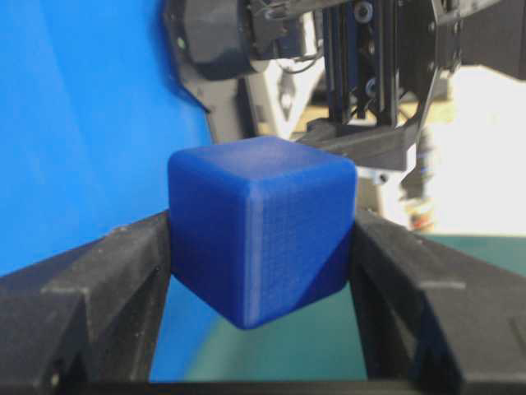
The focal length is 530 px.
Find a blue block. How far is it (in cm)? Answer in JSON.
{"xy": [261, 206], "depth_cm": 11.4}
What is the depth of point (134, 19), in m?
0.584
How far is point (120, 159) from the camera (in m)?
0.564
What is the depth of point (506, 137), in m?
2.307
